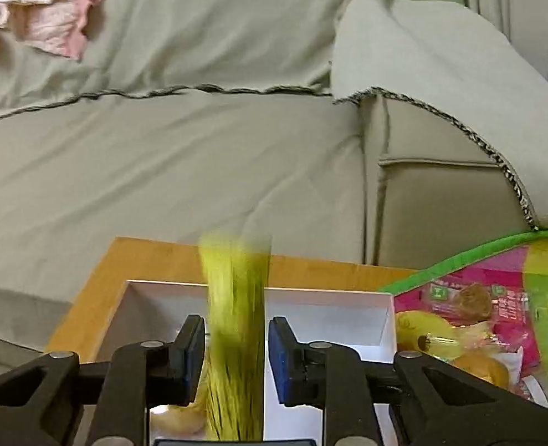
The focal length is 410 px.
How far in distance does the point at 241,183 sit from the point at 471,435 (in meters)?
0.576

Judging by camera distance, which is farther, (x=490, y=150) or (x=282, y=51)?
(x=282, y=51)

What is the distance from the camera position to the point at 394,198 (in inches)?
13.60

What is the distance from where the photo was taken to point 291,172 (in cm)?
63.6

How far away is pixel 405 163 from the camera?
1.070ft

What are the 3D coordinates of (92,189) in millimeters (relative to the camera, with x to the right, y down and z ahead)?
(-298, -55, 637)

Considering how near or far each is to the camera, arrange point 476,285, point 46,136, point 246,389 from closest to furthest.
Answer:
point 246,389
point 476,285
point 46,136

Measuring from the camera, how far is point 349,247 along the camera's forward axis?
0.510 metres

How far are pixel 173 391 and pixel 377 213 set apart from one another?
30.5 cm

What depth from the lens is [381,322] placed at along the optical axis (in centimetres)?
28.6

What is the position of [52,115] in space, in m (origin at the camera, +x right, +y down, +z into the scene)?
(-0.548, -0.274, 0.906)

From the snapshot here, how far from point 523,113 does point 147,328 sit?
39.6 cm

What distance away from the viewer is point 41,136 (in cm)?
81.8

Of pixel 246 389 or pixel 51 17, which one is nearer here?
pixel 246 389

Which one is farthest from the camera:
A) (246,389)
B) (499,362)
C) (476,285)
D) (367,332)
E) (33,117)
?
(33,117)

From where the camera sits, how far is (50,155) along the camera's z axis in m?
0.741

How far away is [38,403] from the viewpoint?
61mm

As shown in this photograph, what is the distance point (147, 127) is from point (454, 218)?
2.054 feet

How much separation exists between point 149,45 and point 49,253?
0.573 m

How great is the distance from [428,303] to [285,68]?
0.666 m

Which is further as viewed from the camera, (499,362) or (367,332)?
(367,332)

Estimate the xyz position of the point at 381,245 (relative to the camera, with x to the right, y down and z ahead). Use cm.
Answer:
(10.2, 2.1, 38.4)

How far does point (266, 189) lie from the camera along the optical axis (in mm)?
606
